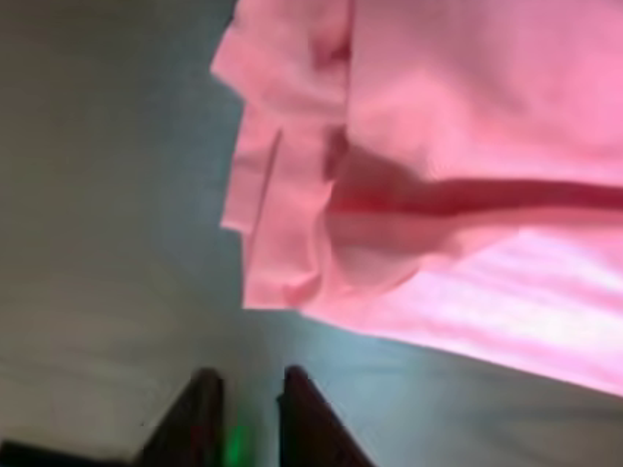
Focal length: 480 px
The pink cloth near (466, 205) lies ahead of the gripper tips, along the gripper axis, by 2 inches.
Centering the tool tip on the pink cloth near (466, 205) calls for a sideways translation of 3 inches right.
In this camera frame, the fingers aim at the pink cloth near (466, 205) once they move up.
